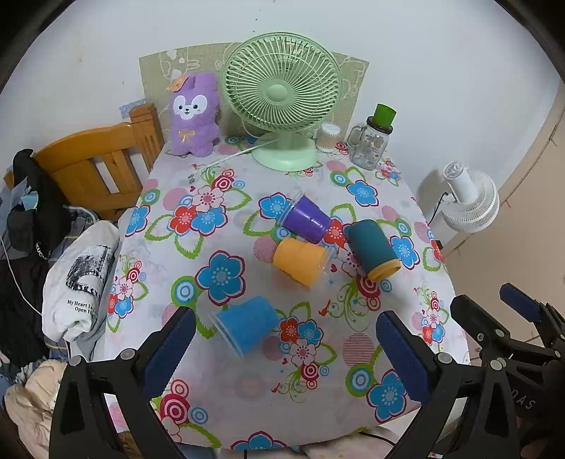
After a horizontal flip of the picture, which one should I tell a viewer is the leftmost, the purple plush toy or the orange cup at x=303, y=260? Format: JSON
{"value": "the orange cup"}
After rotating the picture a whole turn, is the orange cup at x=303, y=260 on the left or right of the purple plush toy? Format: JSON
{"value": "right"}
With image rows numbered from the top starting at zero, is the row number of the purple plush toy smaller than that of the purple cup at x=303, y=217? Format: JSON
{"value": "yes"}
Reading the image line by line, starting at the top like a page of text, which of the purple cup at x=303, y=217 or the purple plush toy comes later? Format: JSON
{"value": "the purple cup"}
